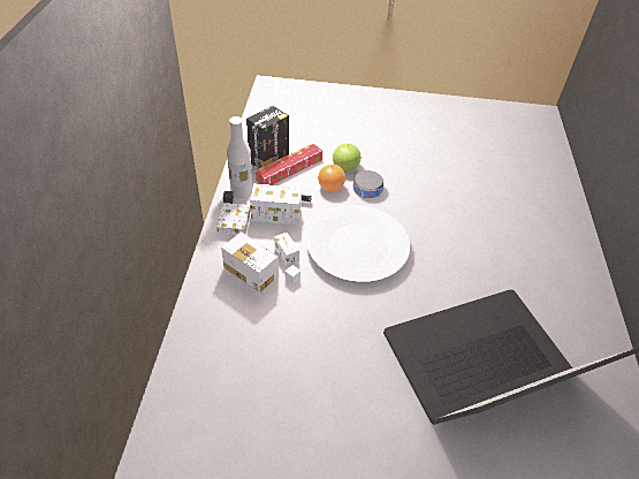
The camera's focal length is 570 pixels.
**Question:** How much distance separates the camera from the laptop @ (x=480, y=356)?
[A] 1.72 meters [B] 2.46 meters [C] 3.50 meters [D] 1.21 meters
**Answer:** [D] 1.21 meters

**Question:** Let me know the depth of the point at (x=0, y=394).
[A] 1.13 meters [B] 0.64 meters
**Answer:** [A] 1.13 meters

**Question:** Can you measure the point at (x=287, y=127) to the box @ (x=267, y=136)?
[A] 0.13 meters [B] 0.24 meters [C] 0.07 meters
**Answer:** [C] 0.07 meters

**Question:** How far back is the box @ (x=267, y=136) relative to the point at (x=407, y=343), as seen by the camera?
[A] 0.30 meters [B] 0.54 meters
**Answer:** [A] 0.30 meters

